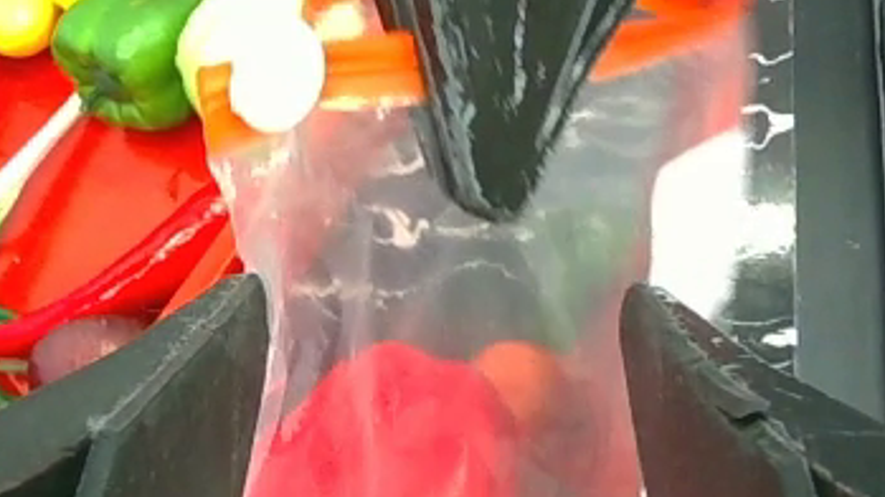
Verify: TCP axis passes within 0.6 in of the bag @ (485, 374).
No.

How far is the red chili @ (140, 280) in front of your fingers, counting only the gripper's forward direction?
7.1 in.

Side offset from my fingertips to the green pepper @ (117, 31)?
6.5 in to the left.

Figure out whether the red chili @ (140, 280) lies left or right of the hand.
Left.

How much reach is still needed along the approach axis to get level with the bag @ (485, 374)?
0.4 in.

